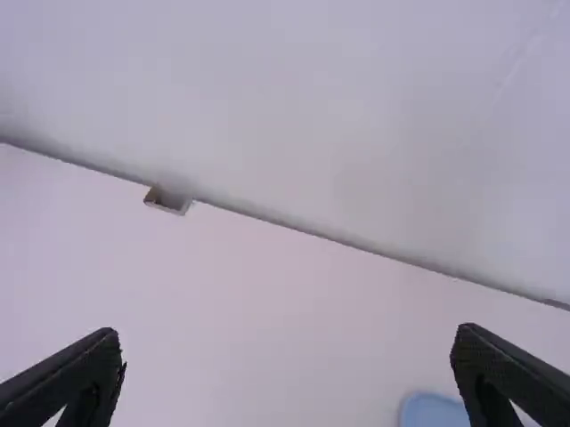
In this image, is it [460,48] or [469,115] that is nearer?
[460,48]

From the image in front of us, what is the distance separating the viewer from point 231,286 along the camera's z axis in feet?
1.433

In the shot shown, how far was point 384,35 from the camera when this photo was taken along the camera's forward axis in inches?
11.28

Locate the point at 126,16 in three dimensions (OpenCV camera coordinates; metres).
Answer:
(-0.156, -0.196, 0.336)

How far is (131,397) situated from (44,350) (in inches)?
4.29

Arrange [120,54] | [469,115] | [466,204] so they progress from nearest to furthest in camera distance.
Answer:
[469,115] → [120,54] → [466,204]

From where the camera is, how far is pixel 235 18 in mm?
308

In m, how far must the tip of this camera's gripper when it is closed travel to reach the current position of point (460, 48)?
0.288

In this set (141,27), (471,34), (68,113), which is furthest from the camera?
(68,113)

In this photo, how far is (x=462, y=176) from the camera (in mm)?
374

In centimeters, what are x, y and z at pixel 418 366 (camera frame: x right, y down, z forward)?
(15.5, 17.6, 40.8)

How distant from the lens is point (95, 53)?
381 mm

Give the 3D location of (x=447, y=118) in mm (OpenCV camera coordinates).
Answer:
(153, -94, 329)

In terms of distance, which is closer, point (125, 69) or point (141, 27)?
point (141, 27)

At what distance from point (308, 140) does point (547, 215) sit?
0.279 meters

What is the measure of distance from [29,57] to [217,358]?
0.415 meters

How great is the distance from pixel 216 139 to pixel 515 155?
32.5 cm

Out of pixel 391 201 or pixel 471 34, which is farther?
pixel 391 201

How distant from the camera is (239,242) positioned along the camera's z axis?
0.475 meters

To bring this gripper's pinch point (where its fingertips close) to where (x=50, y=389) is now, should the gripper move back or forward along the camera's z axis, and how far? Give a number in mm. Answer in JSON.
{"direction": "back", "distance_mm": 27}

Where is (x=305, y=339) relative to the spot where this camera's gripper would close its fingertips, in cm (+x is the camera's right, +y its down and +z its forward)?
(2.2, 10.9, 31.6)

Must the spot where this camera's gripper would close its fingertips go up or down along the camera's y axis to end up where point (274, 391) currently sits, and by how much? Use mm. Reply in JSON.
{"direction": "down", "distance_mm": 153}

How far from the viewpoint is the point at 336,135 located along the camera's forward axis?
0.378m

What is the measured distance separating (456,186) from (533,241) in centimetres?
13.2

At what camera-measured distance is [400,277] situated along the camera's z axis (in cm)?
47.6

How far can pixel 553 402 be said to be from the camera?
0.060m

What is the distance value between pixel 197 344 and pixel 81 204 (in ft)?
0.848
